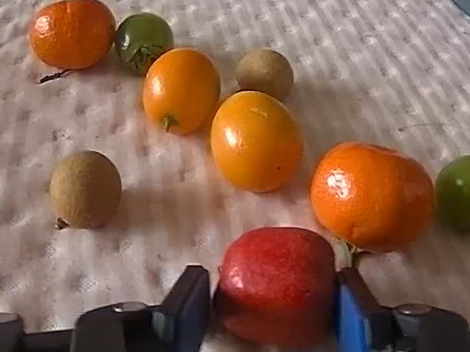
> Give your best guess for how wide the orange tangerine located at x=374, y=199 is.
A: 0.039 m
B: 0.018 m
A
